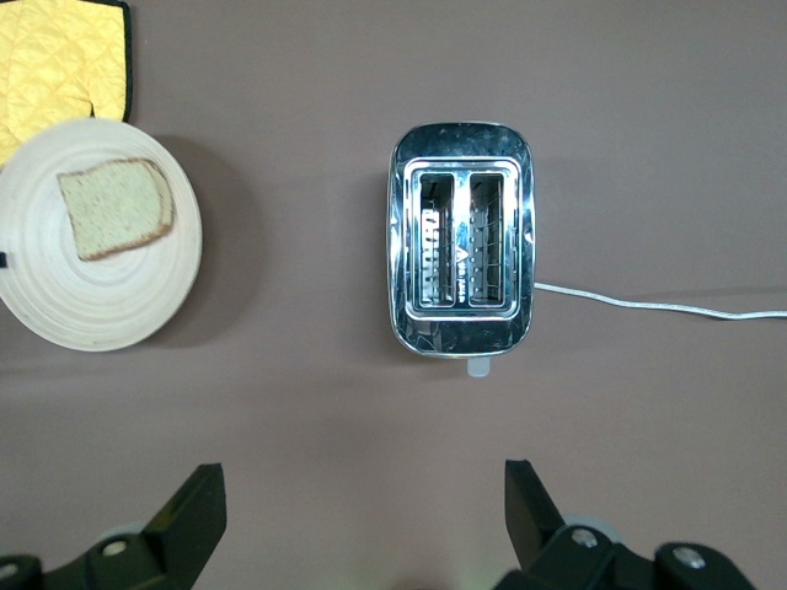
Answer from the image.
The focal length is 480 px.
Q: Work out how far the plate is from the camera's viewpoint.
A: 66.9 cm
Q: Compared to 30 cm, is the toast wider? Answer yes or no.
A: no
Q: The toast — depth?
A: 65.0 cm
